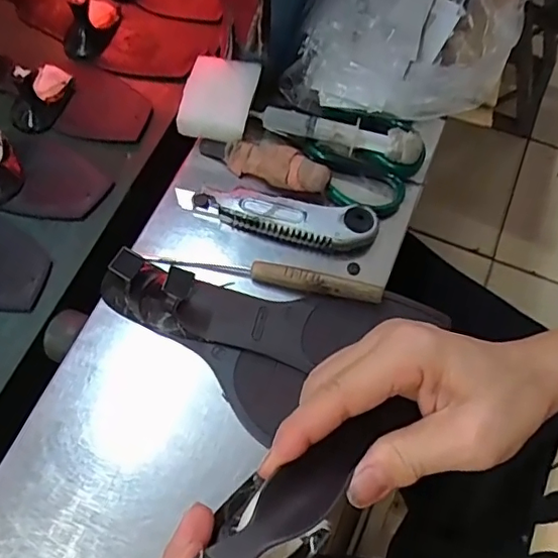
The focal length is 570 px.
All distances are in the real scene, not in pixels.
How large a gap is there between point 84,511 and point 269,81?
370 mm

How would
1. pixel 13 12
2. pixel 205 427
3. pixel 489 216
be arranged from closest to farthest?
1. pixel 205 427
2. pixel 13 12
3. pixel 489 216

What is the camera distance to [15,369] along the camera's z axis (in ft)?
1.384

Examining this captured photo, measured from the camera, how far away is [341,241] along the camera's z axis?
0.447 metres

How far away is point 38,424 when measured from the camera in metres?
0.394

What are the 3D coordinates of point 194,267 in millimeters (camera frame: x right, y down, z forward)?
(-67, -9, 445)

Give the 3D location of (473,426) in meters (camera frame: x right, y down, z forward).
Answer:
(0.085, 0.064, 0.250)

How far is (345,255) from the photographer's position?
456 mm

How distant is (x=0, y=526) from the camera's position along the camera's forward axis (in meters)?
0.364

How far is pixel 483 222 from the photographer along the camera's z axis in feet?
4.747

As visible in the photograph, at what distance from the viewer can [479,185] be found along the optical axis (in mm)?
1456

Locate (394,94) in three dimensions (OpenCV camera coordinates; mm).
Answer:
(93, -149, 460)

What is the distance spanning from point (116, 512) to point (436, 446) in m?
0.225

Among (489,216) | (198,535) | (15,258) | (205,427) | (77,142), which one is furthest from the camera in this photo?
(489,216)

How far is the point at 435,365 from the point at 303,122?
0.939ft

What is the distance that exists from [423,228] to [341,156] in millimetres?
982

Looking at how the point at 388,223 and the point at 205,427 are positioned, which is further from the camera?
the point at 388,223

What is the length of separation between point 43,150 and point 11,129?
1.76 inches

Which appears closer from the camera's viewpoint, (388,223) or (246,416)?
(246,416)

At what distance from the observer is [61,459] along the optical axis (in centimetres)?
38.2

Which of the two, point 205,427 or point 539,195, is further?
point 539,195

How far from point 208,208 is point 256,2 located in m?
0.158

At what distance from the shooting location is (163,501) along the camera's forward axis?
37.3cm
